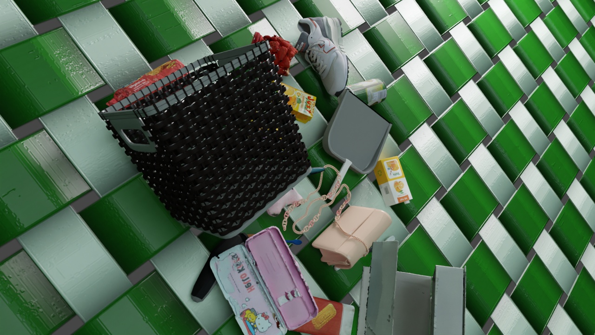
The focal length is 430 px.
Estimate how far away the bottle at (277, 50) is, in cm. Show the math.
Edge pixels: (254, 33), (288, 73)
True span across the line of sight ≈ 12.5 cm
Span in pixels = √((288 - 254)² + (73 - 33)²) = 52 px
Depth = focal length × true span / span in pixels = 430 × 12.5 / 52 = 103.4 cm
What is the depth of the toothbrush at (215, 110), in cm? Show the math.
Edge pixels: (193, 110), (238, 110)
True span across the line of sight ≈ 9.9 cm
Span in pixels = 238 - 193 = 45 px
Depth = focal length × true span / span in pixels = 430 × 9.9 / 45 = 94.6 cm
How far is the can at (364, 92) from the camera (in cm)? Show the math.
Edge pixels: (344, 88), (387, 93)
True span across the line of sight ≈ 11.1 cm
Span in pixels = √((387 - 344)² + (93 - 88)²) = 43 px
Depth = focal length × true span / span in pixels = 430 × 11.1 / 43 = 111.0 cm
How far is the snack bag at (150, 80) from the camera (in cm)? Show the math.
Edge pixels: (106, 103), (182, 63)
True span across the line of sight ≈ 17.4 cm
Span in pixels = √((182 - 106)² + (103 - 63)²) = 86 px
Depth = focal length × true span / span in pixels = 430 × 17.4 / 86 = 87.0 cm
